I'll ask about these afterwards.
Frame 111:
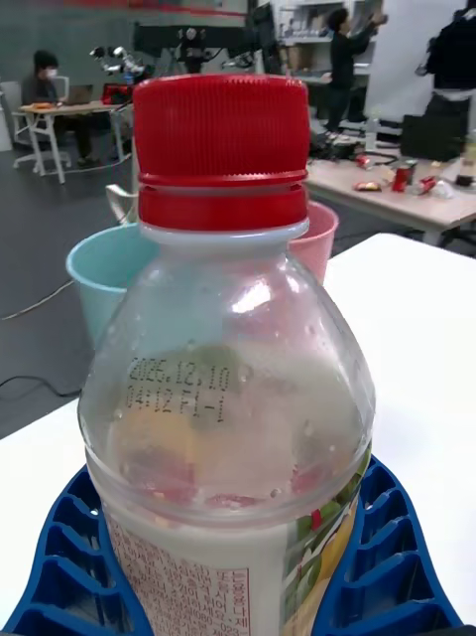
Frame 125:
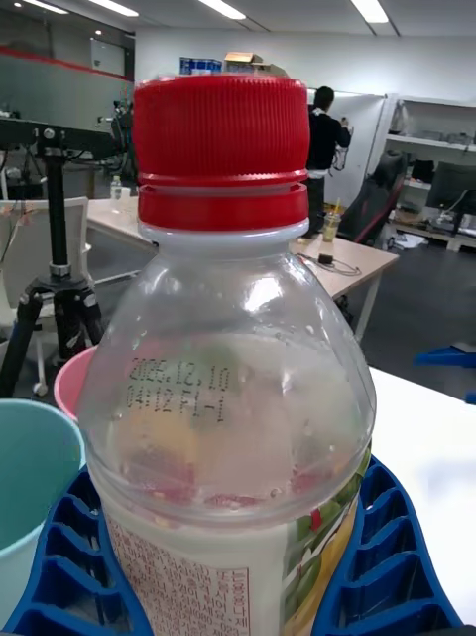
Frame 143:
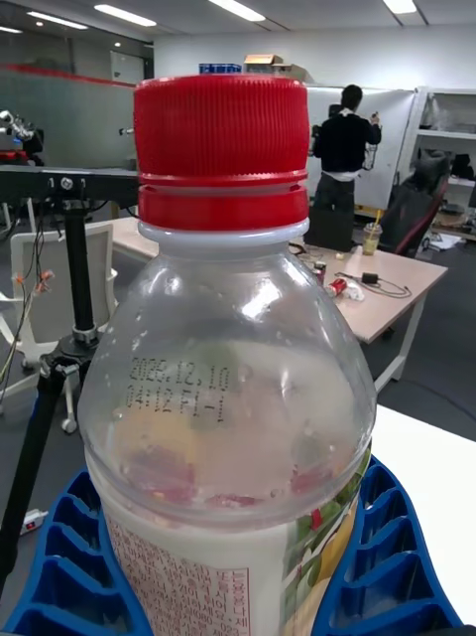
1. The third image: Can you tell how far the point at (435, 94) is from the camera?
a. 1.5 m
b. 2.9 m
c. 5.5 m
c.
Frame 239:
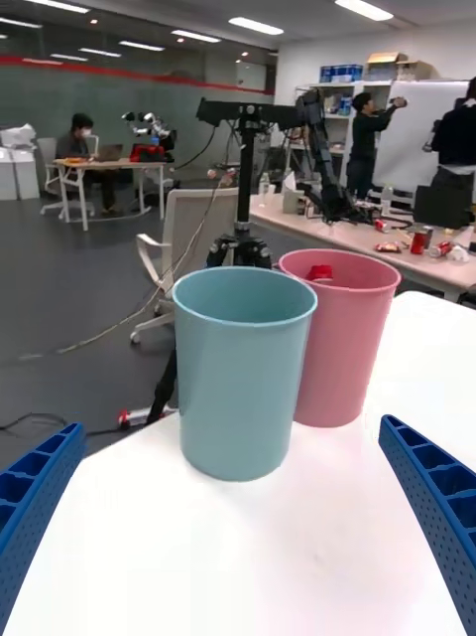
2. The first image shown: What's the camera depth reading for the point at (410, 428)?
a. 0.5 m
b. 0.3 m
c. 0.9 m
a.
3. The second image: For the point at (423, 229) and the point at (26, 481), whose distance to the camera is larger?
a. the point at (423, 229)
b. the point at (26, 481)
a.
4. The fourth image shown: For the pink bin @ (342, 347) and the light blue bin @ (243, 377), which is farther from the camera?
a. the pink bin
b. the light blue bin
a.
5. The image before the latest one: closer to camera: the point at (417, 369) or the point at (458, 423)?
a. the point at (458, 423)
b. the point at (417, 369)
a.
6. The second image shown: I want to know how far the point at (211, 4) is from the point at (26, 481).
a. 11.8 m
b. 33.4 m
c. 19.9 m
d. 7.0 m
d.
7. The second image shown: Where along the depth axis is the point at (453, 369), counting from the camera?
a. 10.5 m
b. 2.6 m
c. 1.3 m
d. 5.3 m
b.
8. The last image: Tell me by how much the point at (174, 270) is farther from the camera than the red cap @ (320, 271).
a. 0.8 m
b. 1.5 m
b.
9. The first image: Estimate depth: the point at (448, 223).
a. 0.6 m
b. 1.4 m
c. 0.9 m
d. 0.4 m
b.
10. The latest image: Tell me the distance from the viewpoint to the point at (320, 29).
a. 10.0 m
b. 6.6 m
b.
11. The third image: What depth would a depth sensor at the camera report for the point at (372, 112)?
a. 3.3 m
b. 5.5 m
b.
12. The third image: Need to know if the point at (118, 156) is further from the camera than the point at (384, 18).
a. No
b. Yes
b.
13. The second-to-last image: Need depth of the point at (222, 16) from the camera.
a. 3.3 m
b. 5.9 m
b.
